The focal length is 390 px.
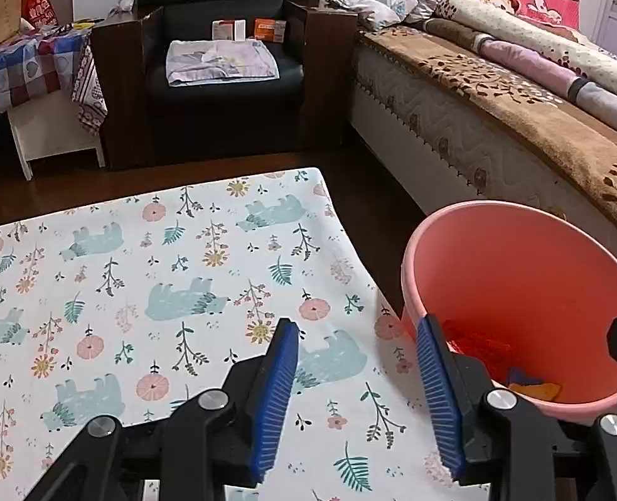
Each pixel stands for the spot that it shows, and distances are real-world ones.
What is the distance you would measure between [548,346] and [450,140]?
0.62m

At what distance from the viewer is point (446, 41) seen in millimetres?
1051

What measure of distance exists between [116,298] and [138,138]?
1.11 meters

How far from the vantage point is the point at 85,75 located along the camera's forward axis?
1002mm

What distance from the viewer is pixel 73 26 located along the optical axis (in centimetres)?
109.0

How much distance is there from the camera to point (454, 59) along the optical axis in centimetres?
90.2

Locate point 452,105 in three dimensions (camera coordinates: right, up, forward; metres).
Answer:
(0.327, 0.334, 0.798)

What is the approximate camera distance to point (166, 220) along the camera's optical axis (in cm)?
34.4

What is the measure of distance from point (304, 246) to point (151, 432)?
10.28 inches

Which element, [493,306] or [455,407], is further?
[493,306]

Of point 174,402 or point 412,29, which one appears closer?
point 174,402

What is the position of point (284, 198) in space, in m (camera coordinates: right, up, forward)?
(-0.024, 0.051, 0.374)

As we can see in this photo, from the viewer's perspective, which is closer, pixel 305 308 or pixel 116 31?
pixel 305 308

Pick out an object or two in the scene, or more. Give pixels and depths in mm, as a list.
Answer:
- floral tablecloth (105,317): 263 mm
- bed (544,116): 620 mm

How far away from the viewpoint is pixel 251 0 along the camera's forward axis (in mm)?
1387

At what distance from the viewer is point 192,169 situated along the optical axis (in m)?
1.30

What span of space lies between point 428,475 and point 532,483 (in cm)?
16.6

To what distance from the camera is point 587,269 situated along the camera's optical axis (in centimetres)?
30.0
